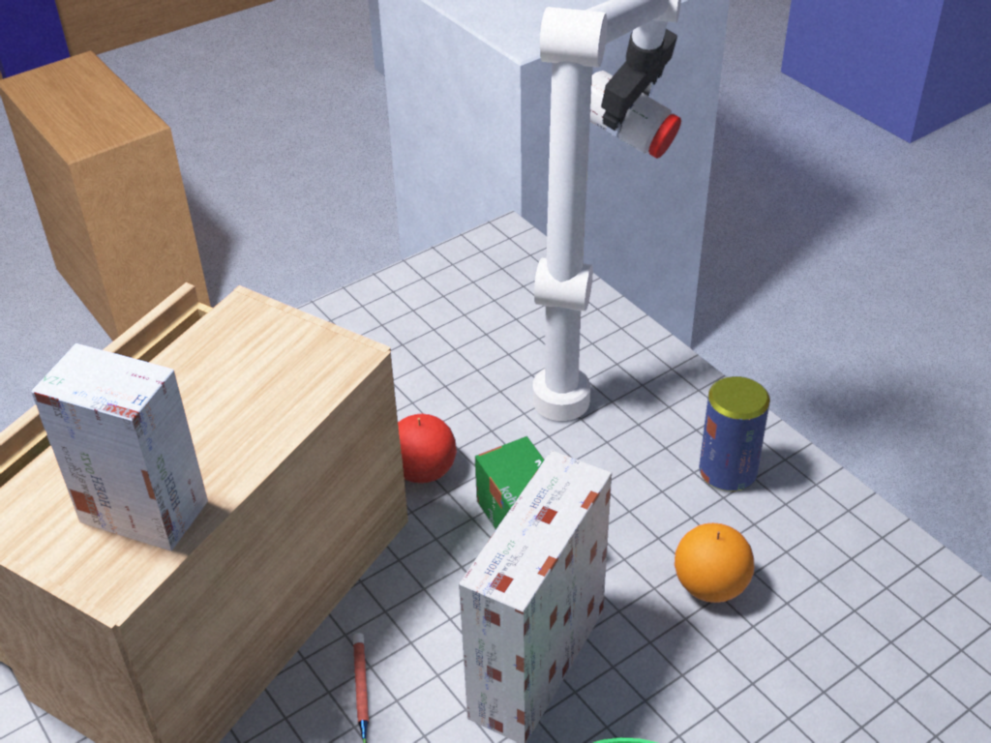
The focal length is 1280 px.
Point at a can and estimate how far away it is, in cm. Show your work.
Position in the image: (734, 432)
Edges: (723, 490), (742, 376)
Span in pixels = √((742 − 723)² + (490 − 376)²) = 116 px
Actual span ≈ 13.2 cm
Distance from the camera = focal length × actual span ÷ span in pixels = 1280 × 13.2 ÷ 116 = 145.7 cm
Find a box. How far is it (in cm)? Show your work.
Position in the image: (122, 445)
Edges: (90, 347), (164, 549)
Span in pixels = √((164 − 90)² + (549 − 347)²) = 215 px
Actual span ≈ 17.8 cm
Distance from the camera = focal length × actual span ÷ span in pixels = 1280 × 17.8 ÷ 215 = 106.0 cm
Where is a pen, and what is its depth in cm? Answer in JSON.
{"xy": [361, 684], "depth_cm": 124.4}
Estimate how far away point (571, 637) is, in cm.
123.1
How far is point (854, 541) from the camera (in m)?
1.376
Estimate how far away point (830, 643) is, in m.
1.281
